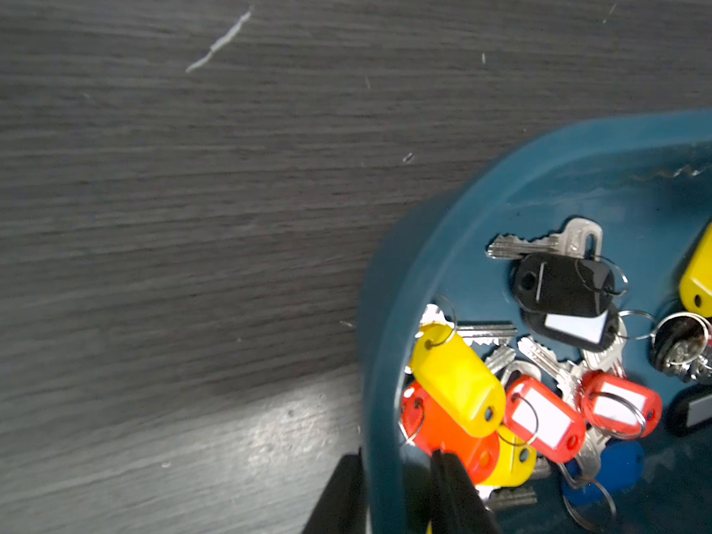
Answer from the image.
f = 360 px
Which direction word would guide someone correctly about where the red-tagged key at 537,415 is relative to the yellow tag at 706,281, left or right? left
If the red-tagged key at 537,415 drifted to the left in the image and the yellow tag at 706,281 didn't move, would the two get closer horizontally? no
